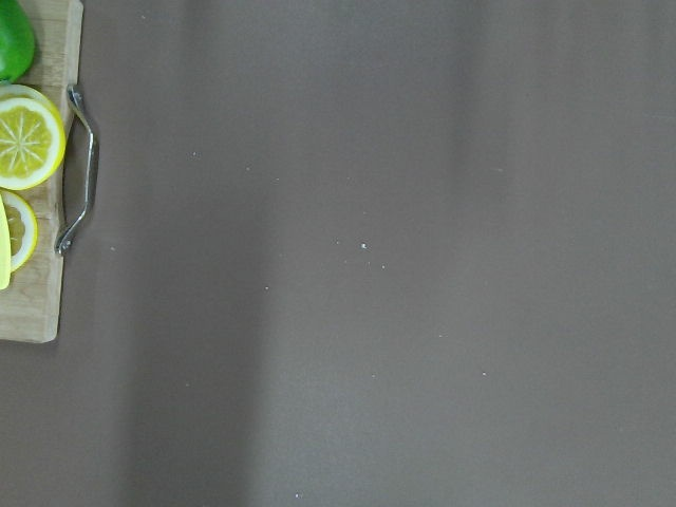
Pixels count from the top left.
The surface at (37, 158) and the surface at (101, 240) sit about 2.6 in from each other.
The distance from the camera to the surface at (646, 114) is 13.4 in.
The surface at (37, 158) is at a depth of 12.3 in.
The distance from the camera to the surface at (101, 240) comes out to 13.7 in.
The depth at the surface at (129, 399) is 13.7 in.
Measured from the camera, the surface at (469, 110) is 13.5 in away.
